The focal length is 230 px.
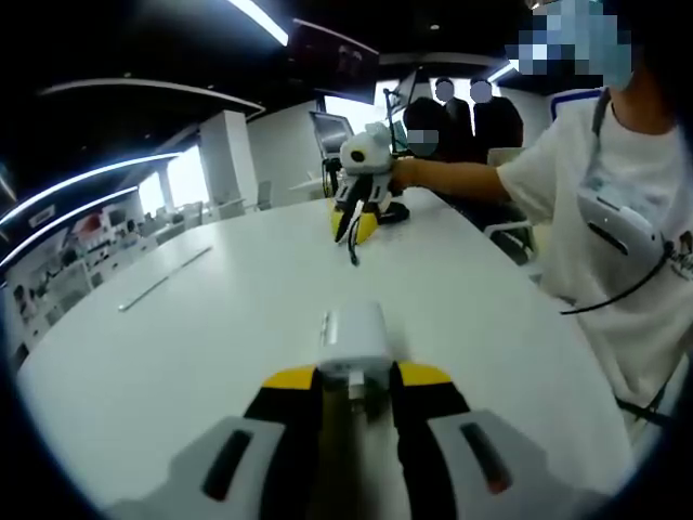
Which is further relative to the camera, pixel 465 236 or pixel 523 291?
pixel 465 236

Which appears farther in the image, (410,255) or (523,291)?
(410,255)

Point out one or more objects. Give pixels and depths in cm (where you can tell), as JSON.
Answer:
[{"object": "small white rectangular charger adapter", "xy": [355, 336], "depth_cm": 11.2}, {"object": "big white oval table", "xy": [217, 313], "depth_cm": 21.3}, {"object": "thin grey strip", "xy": [151, 288]}, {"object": "white T-shirt", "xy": [574, 258]}]

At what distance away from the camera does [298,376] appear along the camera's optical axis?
89 mm

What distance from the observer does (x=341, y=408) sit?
0.346 feet

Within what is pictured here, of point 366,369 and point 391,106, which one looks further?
point 391,106

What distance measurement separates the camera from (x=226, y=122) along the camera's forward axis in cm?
327.3

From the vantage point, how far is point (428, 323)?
0.157 meters

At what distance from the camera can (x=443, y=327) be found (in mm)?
150

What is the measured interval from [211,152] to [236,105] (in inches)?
43.11

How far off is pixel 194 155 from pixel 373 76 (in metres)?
5.660

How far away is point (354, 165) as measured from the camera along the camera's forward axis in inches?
13.56

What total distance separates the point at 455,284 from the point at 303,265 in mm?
187

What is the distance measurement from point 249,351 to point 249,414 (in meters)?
0.108

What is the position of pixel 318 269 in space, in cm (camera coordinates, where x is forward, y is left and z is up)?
(27.8, 4.1, -1.3)

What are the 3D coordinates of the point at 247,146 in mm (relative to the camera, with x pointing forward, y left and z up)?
(4004, 2193, 2332)

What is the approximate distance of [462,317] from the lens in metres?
0.154

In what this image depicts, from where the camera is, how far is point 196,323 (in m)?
0.200
